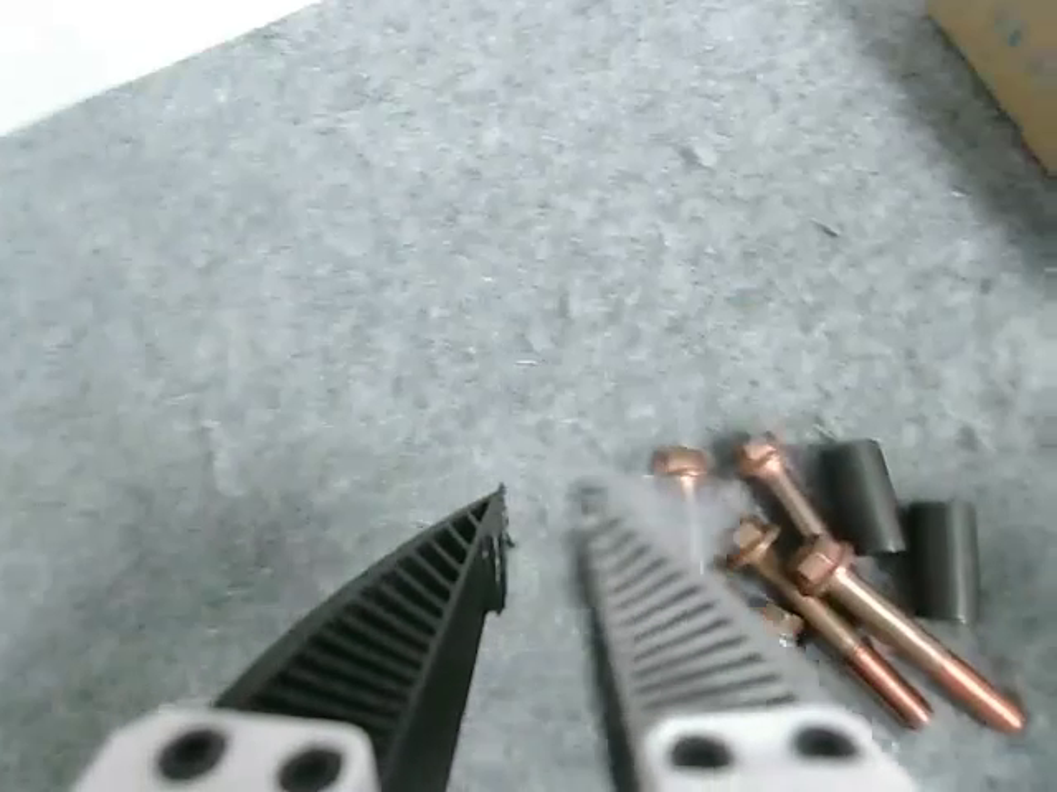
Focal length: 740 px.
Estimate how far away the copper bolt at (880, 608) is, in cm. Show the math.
Physical size ≈ 7.3 cm
Edge pixels: (801, 551), (1015, 704)
Size in the image = √((1015 − 801)² + (704 − 551)²) = 263 px
Depth = focal length × physical size / size in the image = 740 × 7.3 / 263 = 20.5 cm
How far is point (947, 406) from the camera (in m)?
0.234
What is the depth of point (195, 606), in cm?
26.1
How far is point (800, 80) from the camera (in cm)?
28.3
